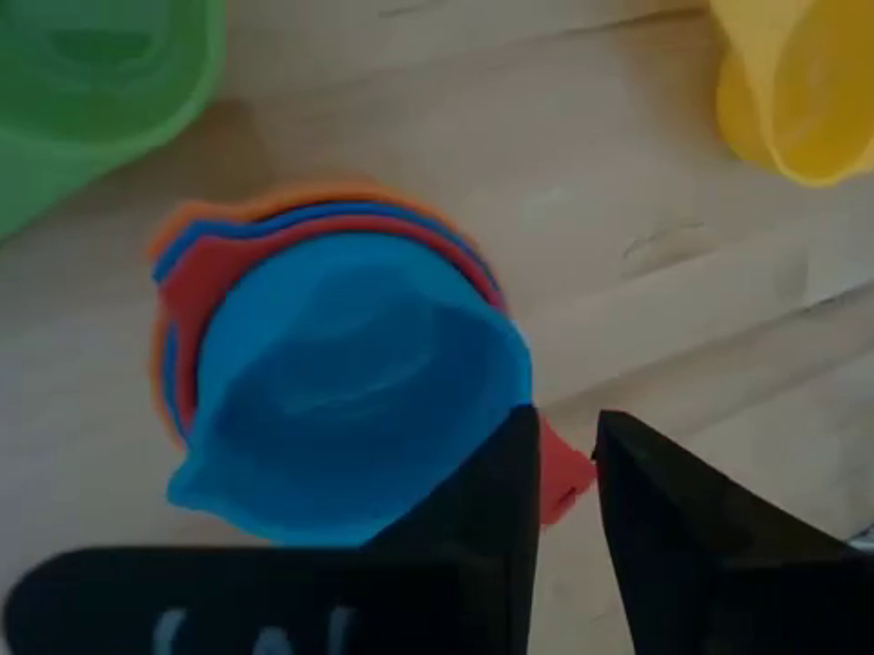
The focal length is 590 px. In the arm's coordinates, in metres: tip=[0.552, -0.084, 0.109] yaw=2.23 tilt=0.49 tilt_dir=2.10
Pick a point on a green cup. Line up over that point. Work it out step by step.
Green cup: at (46, 100)
Where the gripper would land: (481, 351)
Error right in the picture ≈ -0.079 m
Error up in the picture ≈ 0.058 m
Picture right, in the arm's axes = (cos(yaw), sin(yaw)) = (cos(2.23), sin(2.23)) = (-0.612, 0.790)
Picture up, in the arm's axes = (-sin(yaw), cos(yaw)) = (-0.790, -0.612)
Move = error right × picture right + error up × picture up = -0.079 × (-0.612, 0.790) + 0.058 × (-0.790, -0.612) = (0.003, -0.098) m
New position = tip + move = (0.552, -0.084) + (0.003, -0.098) = (0.555, -0.182) m
Length of the move = √(0.003² + (-0.098)²) = 0.098 m
Lined up already (within 0.02 m)? 0.098 ≥ 0.02, so no
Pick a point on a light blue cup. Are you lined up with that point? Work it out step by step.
Light blue cup: at (345, 386)
Where the gripper would land: (481, 351)
Error right in the picture ≈ -0.030 m
Error up in the picture ≈ -0.010 m
Picture right, in the arm's axes = (cos(yaw), sin(yaw)) = (cos(2.23), sin(2.23)) = (-0.612, 0.790)
Picture up, in the arm's axes = (-sin(yaw), cos(yaw)) = (-0.790, -0.612)
Move = error right × picture right + error up × picture up = -0.030 × (-0.612, 0.790) + (-0.010) × (-0.790, -0.612) = (0.026, -0.018) m
New position = tip + move = (0.552, -0.084) + (0.026, -0.018) = (0.578, -0.102) m
Length of the move = √(0.026² + (-0.018)²) = 0.032 m
Lined up (within 0.02 m)? 0.032 ≥ 0.02, so no
